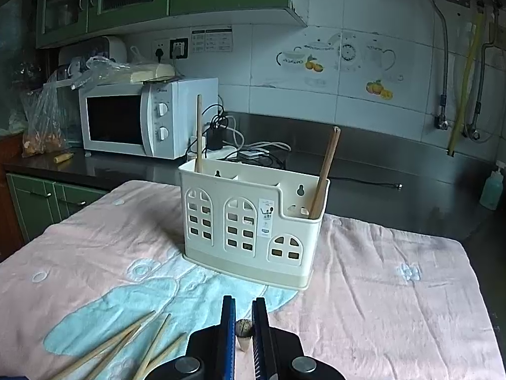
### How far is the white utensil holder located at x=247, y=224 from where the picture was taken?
approximately 38.7 centimetres

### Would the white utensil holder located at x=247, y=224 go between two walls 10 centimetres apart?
no

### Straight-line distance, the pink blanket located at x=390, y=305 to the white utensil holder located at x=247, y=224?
approximately 22.8 centimetres

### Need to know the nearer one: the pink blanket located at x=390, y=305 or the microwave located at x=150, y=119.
the pink blanket

